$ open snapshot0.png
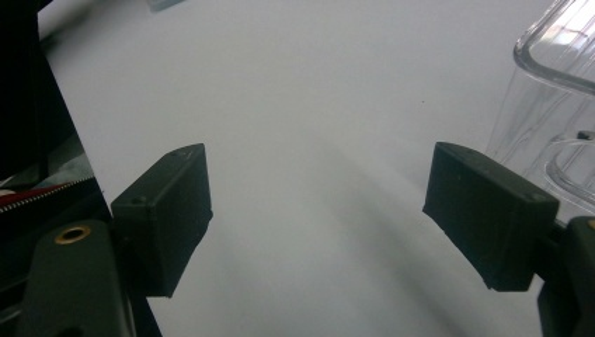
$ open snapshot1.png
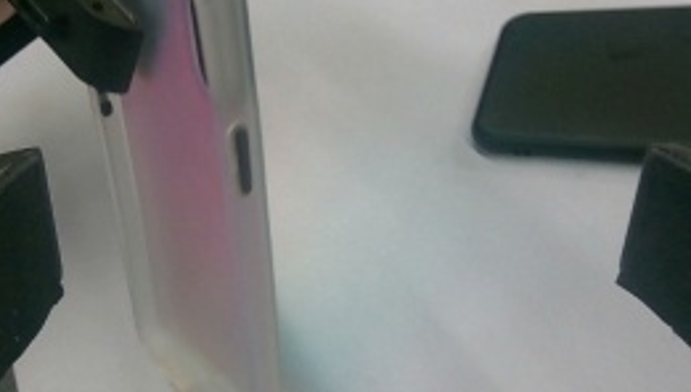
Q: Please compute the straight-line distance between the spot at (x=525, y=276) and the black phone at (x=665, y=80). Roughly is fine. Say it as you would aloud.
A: Four inches
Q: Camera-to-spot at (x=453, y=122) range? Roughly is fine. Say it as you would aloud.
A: Ten inches
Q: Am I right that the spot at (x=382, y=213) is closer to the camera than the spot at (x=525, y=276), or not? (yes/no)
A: No
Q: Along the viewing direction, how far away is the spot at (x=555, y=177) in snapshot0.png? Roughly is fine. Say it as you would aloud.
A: Five inches
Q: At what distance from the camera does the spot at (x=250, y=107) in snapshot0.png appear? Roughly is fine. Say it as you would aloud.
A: Eight inches
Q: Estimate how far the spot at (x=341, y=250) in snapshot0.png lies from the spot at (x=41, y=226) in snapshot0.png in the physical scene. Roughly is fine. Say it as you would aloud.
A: Nine inches
